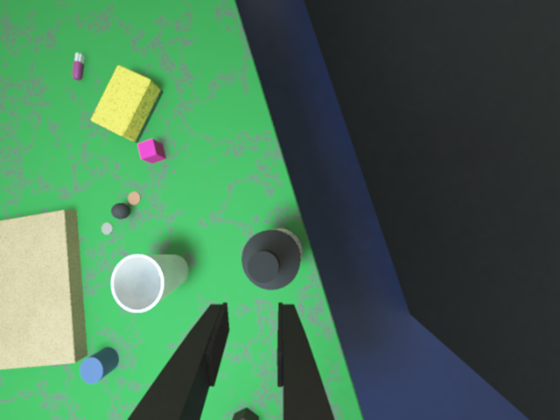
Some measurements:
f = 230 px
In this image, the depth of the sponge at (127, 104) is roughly 15 inches.
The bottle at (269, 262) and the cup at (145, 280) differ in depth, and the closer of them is the bottle.
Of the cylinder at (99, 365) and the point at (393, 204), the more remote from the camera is the point at (393, 204).
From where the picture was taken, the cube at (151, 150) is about 15 inches away.
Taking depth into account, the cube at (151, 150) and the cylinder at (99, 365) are 13 inches apart.
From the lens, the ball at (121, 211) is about 15 inches away.
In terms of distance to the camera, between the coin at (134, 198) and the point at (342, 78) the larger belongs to the point at (342, 78).
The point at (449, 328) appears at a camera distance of 24 inches.
